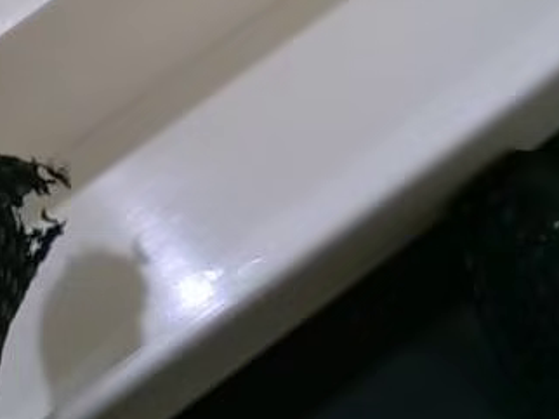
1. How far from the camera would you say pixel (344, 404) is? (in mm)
About 106 millimetres
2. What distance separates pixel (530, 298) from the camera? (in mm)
About 83 millimetres
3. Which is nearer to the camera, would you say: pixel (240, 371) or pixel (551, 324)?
Pixel (551, 324)
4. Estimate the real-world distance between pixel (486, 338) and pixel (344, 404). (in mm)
About 23 millimetres
